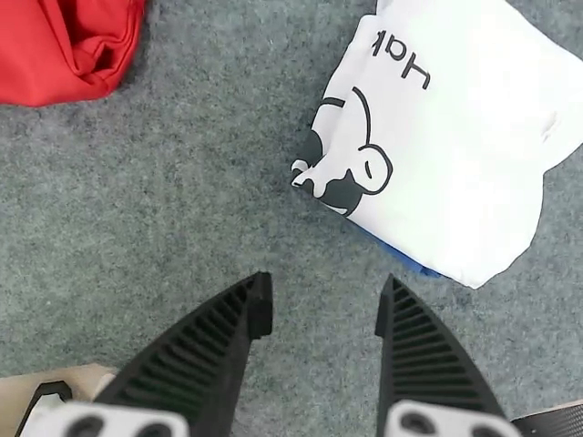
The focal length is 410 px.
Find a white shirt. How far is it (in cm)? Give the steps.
Position in the image: (455, 137)
Opposite edges: (334, 71), (543, 178)
Size in pixels = √((543 − 334)² + (178 − 71)²) = 235 px
Real size ≈ 13.9 cm
Distance = focal length × real size / size in pixels = 410 × 13.9 / 235 = 24.3 cm
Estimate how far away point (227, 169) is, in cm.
25.7
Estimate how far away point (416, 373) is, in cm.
9.0
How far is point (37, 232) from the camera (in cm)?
24.0
